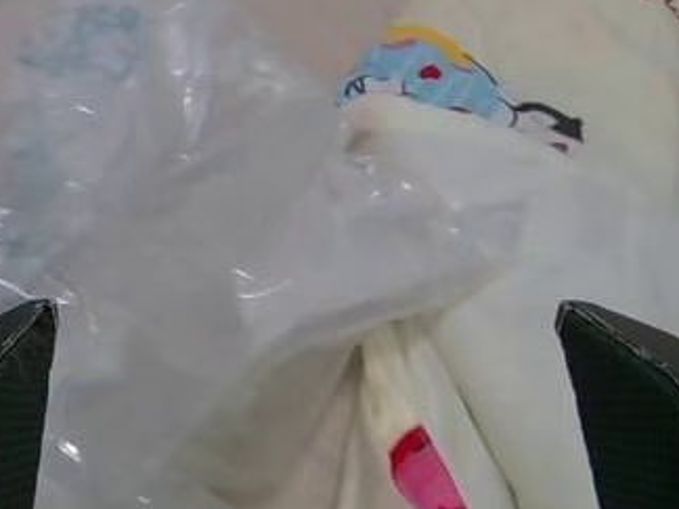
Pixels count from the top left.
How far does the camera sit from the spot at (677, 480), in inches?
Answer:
About 3.5 inches.
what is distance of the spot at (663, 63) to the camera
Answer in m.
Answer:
About 0.598 metres.
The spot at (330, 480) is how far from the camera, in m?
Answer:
About 0.345 metres.
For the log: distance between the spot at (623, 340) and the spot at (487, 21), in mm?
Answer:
About 485 millimetres.
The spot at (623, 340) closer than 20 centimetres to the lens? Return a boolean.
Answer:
True
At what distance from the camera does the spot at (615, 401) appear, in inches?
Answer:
About 4.2 inches.
